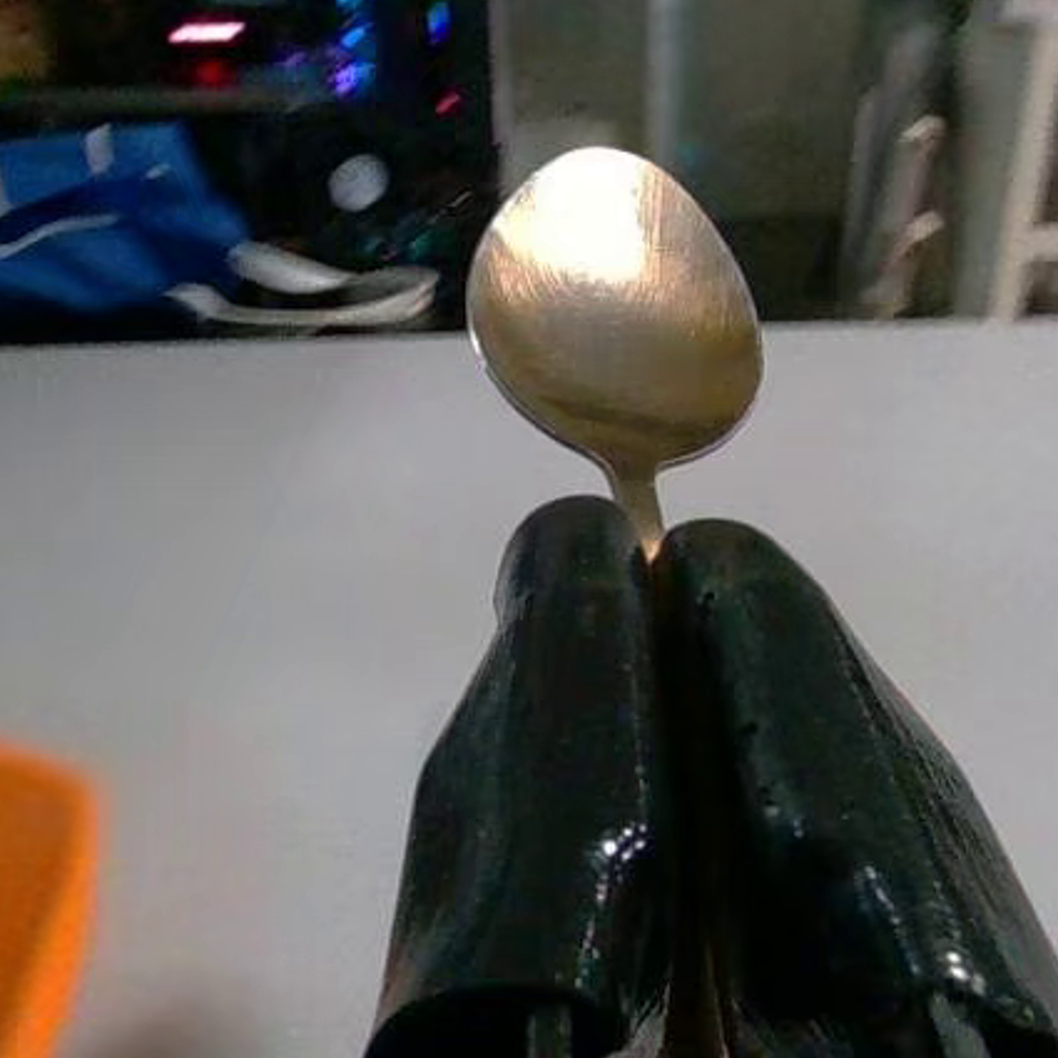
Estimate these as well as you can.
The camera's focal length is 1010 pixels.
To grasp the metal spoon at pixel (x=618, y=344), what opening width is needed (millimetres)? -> 41
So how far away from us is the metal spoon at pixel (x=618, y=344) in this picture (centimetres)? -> 12.5
